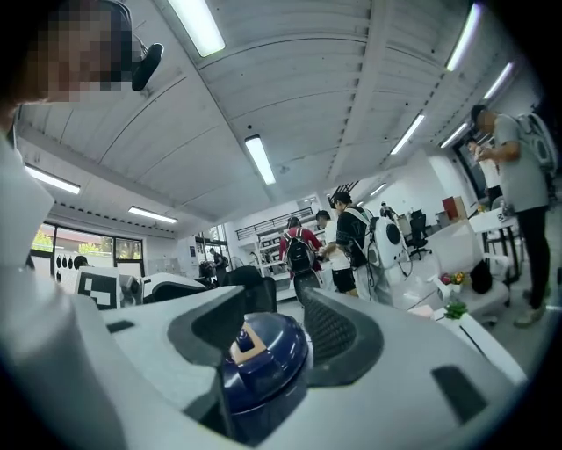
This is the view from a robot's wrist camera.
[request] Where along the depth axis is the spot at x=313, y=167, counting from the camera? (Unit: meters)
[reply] About 2.940 meters
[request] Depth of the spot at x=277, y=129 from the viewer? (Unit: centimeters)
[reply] About 173.4 centimeters
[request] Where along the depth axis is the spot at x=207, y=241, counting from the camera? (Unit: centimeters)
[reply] About 419.8 centimeters
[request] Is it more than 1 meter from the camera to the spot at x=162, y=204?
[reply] Yep
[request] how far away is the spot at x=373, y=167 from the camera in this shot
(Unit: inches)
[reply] About 133.9 inches
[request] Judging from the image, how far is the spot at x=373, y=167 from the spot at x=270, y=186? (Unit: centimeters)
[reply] About 332.4 centimeters
